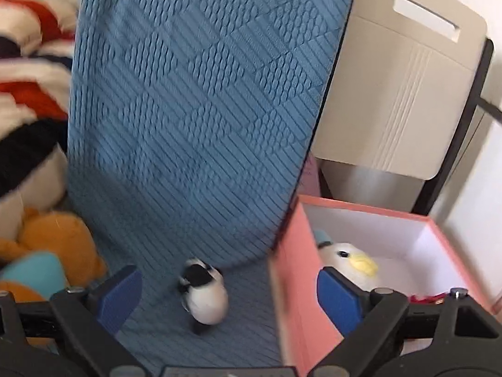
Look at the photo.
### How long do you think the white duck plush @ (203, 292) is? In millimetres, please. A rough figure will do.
97 mm.

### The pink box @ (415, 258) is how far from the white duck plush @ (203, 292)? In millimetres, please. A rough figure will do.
490 mm.

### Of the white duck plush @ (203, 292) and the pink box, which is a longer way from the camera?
The pink box.

